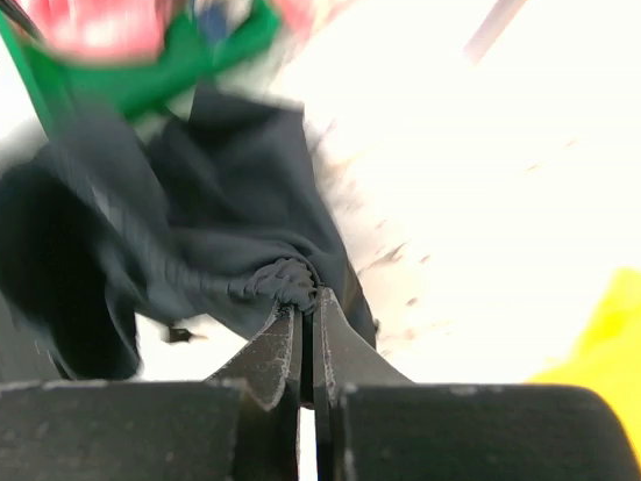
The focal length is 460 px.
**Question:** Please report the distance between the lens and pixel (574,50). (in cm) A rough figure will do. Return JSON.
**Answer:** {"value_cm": 51}

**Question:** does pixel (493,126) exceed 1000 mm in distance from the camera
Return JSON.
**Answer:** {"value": false}

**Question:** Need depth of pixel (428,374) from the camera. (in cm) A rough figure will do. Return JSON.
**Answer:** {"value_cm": 45}

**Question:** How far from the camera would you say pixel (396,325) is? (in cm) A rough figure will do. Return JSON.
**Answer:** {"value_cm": 45}

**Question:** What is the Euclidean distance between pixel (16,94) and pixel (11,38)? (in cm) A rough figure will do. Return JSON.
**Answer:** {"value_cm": 7}

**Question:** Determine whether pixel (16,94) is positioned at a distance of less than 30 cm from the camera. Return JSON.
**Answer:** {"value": false}

